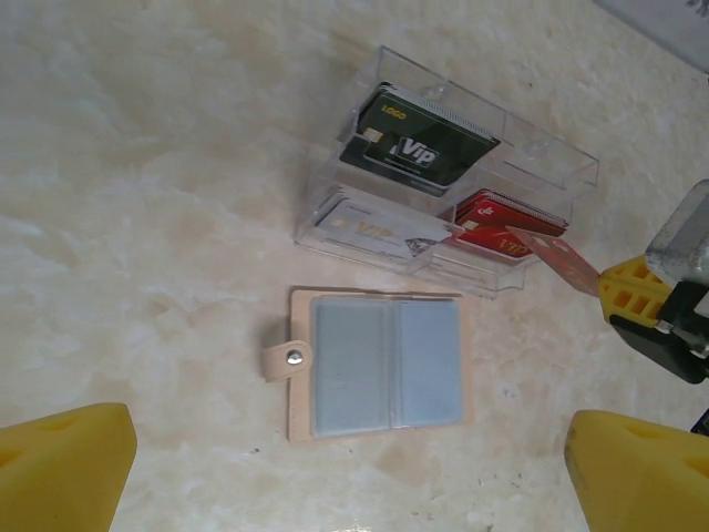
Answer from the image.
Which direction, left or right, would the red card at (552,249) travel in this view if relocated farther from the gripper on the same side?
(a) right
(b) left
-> (a)
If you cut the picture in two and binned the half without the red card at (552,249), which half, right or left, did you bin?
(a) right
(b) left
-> (b)
